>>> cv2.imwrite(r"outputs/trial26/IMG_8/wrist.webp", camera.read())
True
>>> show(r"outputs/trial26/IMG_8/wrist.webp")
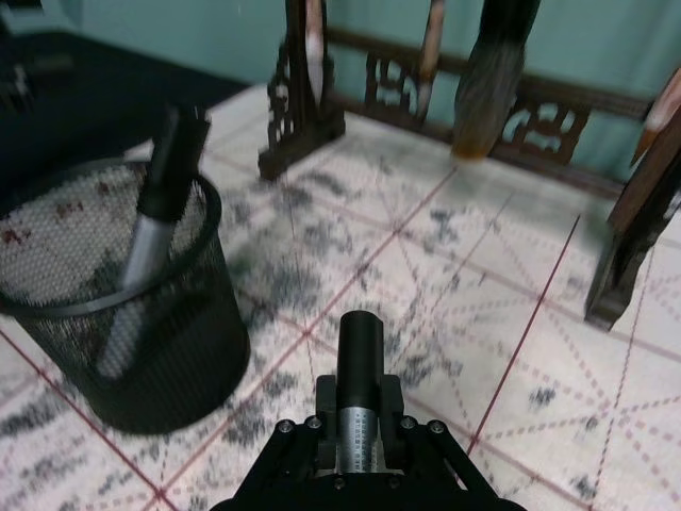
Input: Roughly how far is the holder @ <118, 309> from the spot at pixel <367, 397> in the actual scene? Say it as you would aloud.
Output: Nine centimetres
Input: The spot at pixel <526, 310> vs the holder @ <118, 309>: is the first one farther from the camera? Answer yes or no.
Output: Yes
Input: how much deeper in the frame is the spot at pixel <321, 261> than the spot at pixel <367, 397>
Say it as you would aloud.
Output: Eleven centimetres
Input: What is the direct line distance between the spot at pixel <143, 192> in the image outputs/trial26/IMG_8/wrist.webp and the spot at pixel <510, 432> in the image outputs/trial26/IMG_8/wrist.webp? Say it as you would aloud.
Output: Nineteen centimetres
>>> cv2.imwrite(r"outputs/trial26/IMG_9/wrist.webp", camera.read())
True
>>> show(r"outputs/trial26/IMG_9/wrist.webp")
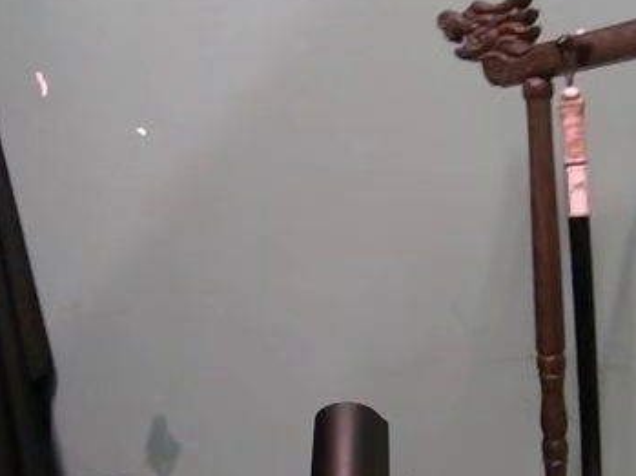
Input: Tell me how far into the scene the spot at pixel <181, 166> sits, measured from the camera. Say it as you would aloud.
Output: Sixty-five centimetres
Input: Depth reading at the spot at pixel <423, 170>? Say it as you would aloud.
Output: Forty-eight centimetres
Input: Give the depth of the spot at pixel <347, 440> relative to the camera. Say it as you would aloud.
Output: Seventeen centimetres
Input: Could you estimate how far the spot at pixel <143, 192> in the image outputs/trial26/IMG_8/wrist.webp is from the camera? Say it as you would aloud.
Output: Sixteen centimetres
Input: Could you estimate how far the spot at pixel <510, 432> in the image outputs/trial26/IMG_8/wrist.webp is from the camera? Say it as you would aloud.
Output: Nineteen centimetres
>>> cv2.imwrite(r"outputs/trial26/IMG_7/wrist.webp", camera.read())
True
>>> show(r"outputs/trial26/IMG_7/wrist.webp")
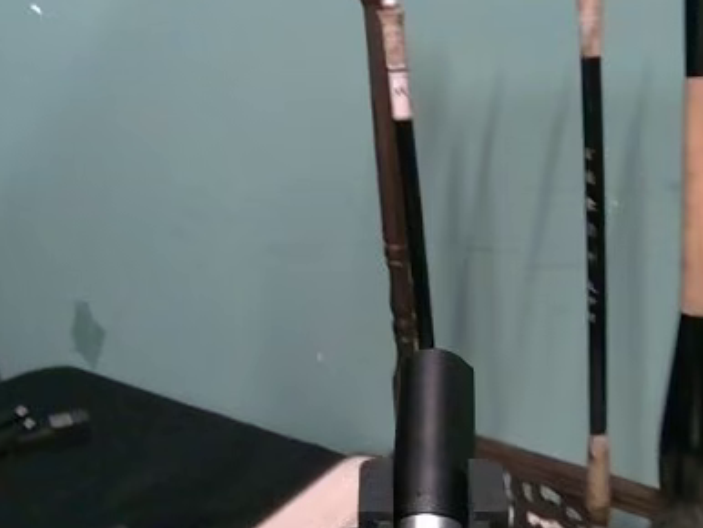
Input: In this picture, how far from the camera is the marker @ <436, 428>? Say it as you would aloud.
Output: Seventeen centimetres
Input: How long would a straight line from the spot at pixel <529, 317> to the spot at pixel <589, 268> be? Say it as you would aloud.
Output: Sixteen centimetres
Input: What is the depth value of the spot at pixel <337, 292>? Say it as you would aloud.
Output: Fifty-three centimetres
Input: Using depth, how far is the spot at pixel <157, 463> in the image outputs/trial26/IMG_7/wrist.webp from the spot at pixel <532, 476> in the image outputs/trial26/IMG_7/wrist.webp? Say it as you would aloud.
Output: Thirty-five centimetres
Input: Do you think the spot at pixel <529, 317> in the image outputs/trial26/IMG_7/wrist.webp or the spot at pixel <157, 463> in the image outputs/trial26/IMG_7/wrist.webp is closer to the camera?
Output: The spot at pixel <529, 317> in the image outputs/trial26/IMG_7/wrist.webp
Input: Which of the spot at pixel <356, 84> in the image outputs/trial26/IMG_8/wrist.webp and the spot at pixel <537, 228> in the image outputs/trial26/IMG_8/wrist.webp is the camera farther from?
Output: The spot at pixel <356, 84> in the image outputs/trial26/IMG_8/wrist.webp
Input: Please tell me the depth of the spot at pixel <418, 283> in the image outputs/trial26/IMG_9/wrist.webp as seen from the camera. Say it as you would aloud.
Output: Forty-nine centimetres
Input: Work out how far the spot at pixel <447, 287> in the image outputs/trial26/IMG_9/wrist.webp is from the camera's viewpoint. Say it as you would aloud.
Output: Forty-eight centimetres
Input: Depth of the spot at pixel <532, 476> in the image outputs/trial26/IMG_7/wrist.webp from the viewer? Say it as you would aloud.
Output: Thirty-three centimetres
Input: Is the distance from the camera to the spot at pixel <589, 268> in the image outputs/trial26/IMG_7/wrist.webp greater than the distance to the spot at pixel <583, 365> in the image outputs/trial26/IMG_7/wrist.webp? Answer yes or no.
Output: No
